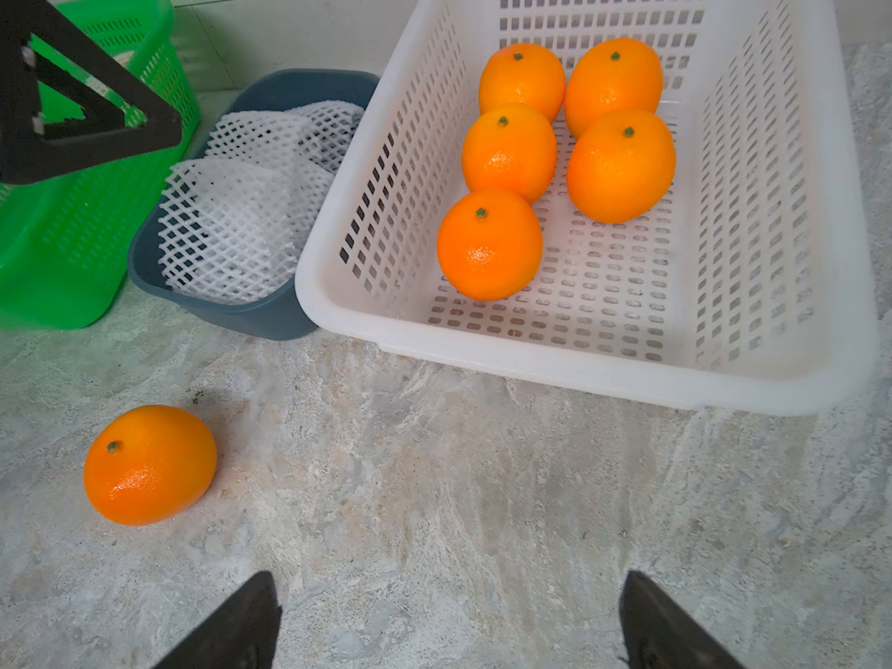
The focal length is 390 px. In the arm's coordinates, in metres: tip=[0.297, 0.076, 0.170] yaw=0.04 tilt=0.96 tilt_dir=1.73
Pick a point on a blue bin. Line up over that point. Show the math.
Blue bin: at (273, 318)
Spot straight below the gripper: (487, 589)
Offset right in the picture ≈ -0.149 m
Offset up in the picture ≈ 0.163 m
Picture right, in the arm's axes = (cos(yaw), sin(yaw)) = (cos(0.04), sin(0.04)) = (0.999, 0.040)
Picture up, in the arm's axes = (-sin(yaw), cos(yaw)) = (-0.040, 0.999)
Move = offset right * picture right + offset up * picture up = -0.149 * (0.999, 0.040) + 0.163 * (-0.040, 0.999) = (-0.155, 0.157) m
New position = tip + move = (0.297, 0.076) + (-0.155, 0.157) = (0.142, 0.233) m
Distance to move = sqrt((-0.155)^2 + 0.157^2) = 0.221 m
Lined up to begin with (within 0.02 m)? 0.221 >= 0.02, so no
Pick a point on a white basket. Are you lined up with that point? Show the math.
White basket: at (712, 301)
Spot straight below the gripper: (487, 589)
Offset right in the picture ≈ 0.154 m
Offset up in the picture ≈ 0.154 m
Picture right, in the arm's axes = (cos(yaw), sin(yaw)) = (cos(0.04), sin(0.04)) = (0.999, 0.040)
Picture up, in the arm's axes = (-sin(yaw), cos(yaw)) = (-0.040, 0.999)
Move = offset right * picture right + offset up * picture up = 0.154 * (0.999, 0.040) + 0.154 * (-0.040, 0.999) = (0.148, 0.160) m
New position = tip + move = (0.297, 0.076) + (0.148, 0.160) = (0.445, 0.236) m
Distance to move = sqrt(0.148^2 + 0.160^2) = 0.218 m
Lined up (within 0.02 m)? 0.218 >= 0.02, so no
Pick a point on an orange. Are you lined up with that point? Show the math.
Orange: at (154, 453)
Spot straight below the gripper: (487, 589)
Offset right in the picture ≈ -0.208 m
Offset up in the picture ≈ 0.070 m
Picture right, in the arm's axes = (cos(yaw), sin(yaw)) = (cos(0.04), sin(0.04)) = (0.999, 0.040)
Picture up, in the arm's axes = (-sin(yaw), cos(yaw)) = (-0.040, 0.999)
Move = offset right * picture right + offset up * picture up = -0.208 * (0.999, 0.040) + 0.070 * (-0.040, 0.999) = (-0.211, 0.062) m
New position = tip + move = (0.297, 0.076) + (-0.211, 0.062) = (0.086, 0.138) m
Distance to move = sqrt((-0.211)^2 + 0.062^2) = 0.220 m
Lined up (within 0.02 m)? 0.220 >= 0.02, so no
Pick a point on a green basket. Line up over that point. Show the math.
Green basket: at (15, 255)
Spot straight below the gripper: (487, 589)
Offset right in the picture ≈ -0.331 m
Offset up in the picture ≈ 0.199 m
Picture right, in the arm's axes = (cos(yaw), sin(yaw)) = (cos(0.04), sin(0.04)) = (0.999, 0.040)
Picture up, in the arm's axes = (-sin(yaw), cos(yaw)) = (-0.040, 0.999)
Move = offset right * picture right + offset up * picture up = -0.331 * (0.999, 0.040) + 0.199 * (-0.040, 0.999) = (-0.339, 0.186) m
New position = tip + move = (0.297, 0.076) + (-0.339, 0.186) = (-0.042, 0.262) m
Distance to move = sqrt((-0.339)^2 + 0.186^2) = 0.387 m
Lined up to begin with (within 0.02 m)? 0.387 >= 0.02, so no
